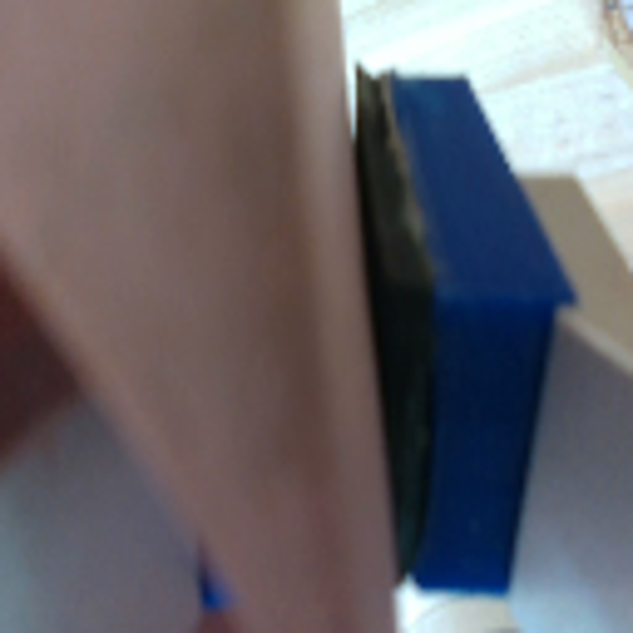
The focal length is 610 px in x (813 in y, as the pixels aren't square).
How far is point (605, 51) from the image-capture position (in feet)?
0.749

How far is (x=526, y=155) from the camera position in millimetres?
245

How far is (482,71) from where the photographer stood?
0.230 meters

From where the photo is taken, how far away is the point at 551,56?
0.751ft

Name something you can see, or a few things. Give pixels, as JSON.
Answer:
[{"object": "pink mug wall", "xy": [175, 299]}]

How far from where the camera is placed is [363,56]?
22.7 cm
